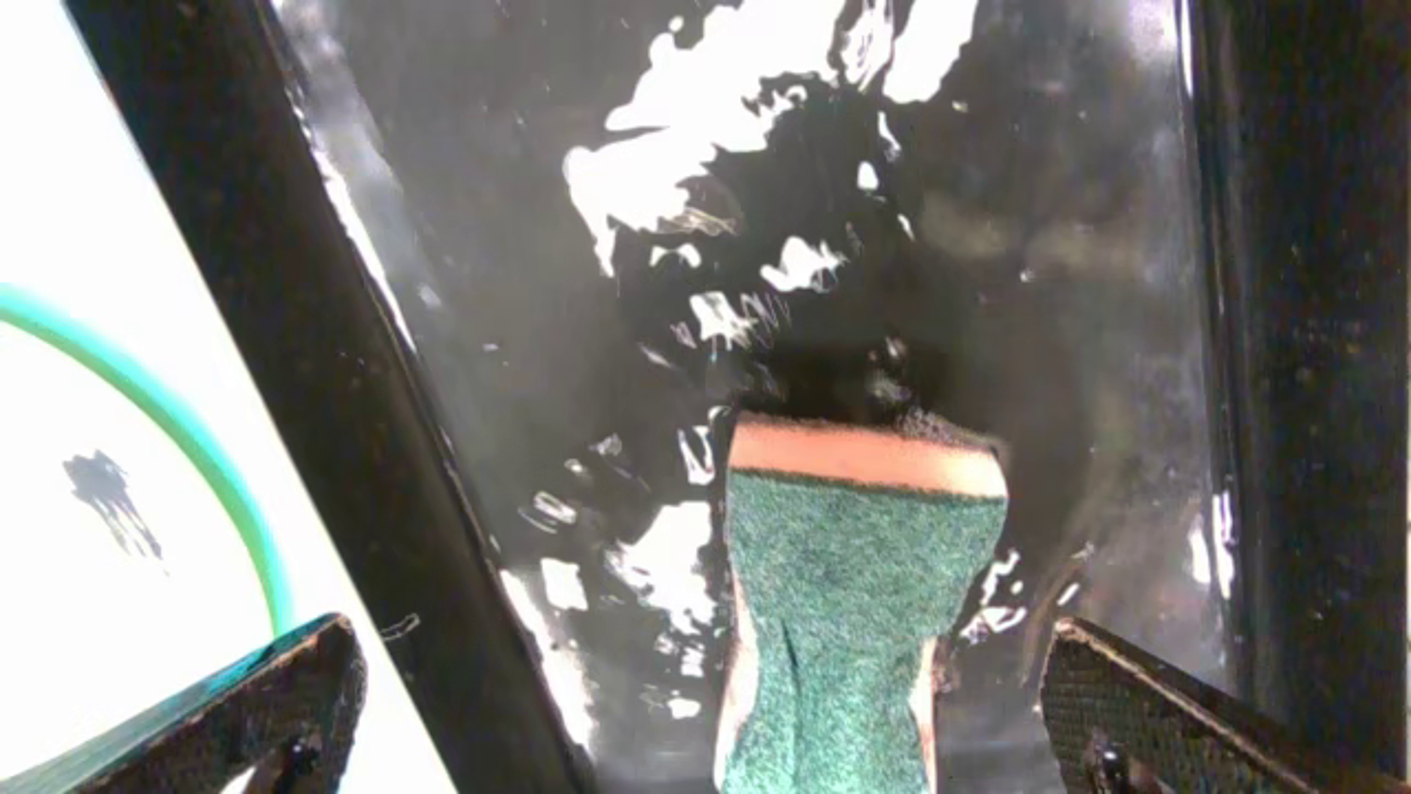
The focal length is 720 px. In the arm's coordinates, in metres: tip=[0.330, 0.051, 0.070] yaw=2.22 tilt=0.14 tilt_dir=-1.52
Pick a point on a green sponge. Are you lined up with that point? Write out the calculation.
Green sponge: pixel (860, 559)
Where the gripper would land: (728, 485)
Error right in the picture: about 0.026 m
Error up in the picture: about -0.012 m
Picture right, in the arm's axes = (cos(yaw), sin(yaw)) = (cos(2.22), sin(2.22)) = (-0.605, 0.797)
Picture up, in the arm's axes = (-sin(yaw), cos(yaw)) = (-0.797, -0.605)
Move = error right * picture right + error up * picture up = 0.026 * (-0.605, 0.797) + (-0.012) * (-0.797, -0.605) = (-0.006, 0.028) m
Target = tip + move = (0.330, 0.051) + (-0.006, 0.028) = (0.324, 0.079) m
Length of the move = sqrt((-0.006)^2 + 0.028^2) = 0.029 m
Lined up (within 0.02 m)? 0.029 >= 0.02, so no
